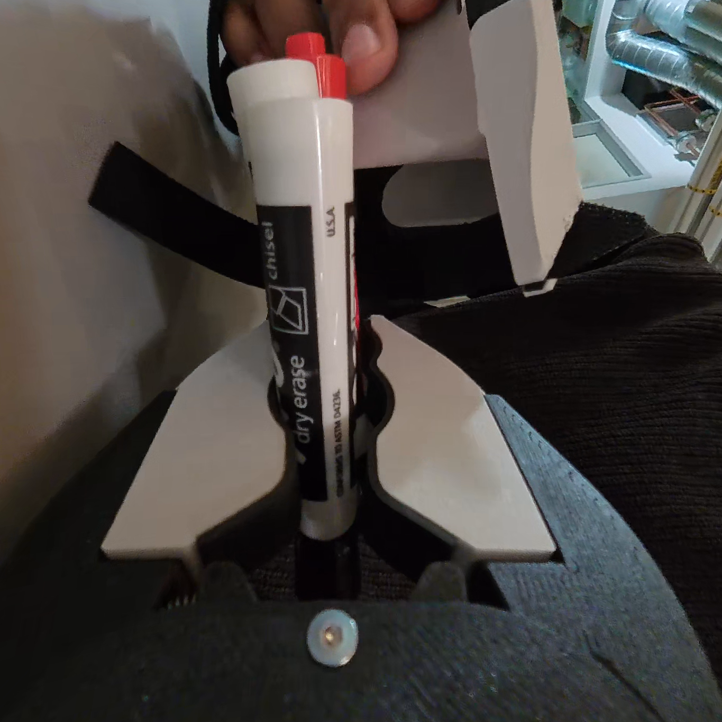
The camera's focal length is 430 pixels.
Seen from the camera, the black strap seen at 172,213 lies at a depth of 12.9 cm.
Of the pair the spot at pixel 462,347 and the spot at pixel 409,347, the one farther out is the spot at pixel 462,347.
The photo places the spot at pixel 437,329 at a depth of 33.6 cm.
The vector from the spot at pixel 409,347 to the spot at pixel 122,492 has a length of 7.0 cm.
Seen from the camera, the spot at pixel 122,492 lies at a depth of 7.0 cm.
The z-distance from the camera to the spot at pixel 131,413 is 11.1 cm.
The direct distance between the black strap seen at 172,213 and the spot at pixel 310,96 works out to 7.5 cm.
